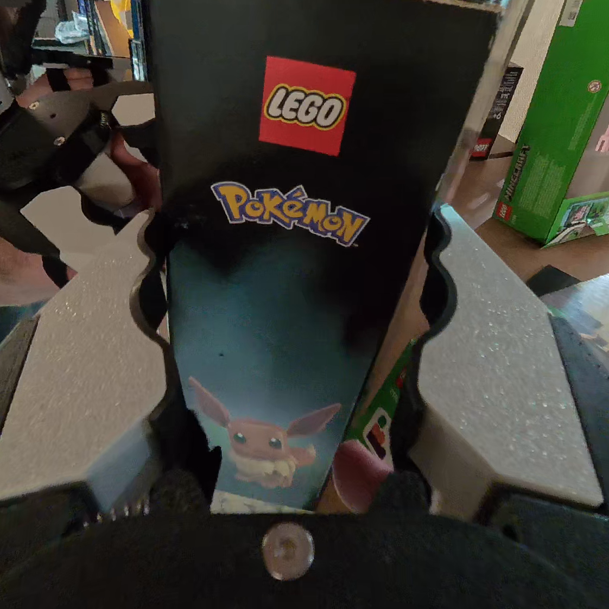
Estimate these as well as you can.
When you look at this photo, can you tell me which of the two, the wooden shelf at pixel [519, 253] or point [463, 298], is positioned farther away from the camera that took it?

The wooden shelf at pixel [519, 253] is further.

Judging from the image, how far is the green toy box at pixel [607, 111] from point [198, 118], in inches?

They're about 18.3 in apart.

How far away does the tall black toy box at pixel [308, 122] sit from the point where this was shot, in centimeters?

I'd estimate 9.4 cm.

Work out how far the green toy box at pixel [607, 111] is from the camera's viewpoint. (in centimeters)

Roughly 40.7 cm.

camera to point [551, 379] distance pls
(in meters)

The depth is 0.079 m.

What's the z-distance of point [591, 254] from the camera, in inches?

Close to 20.0 in.

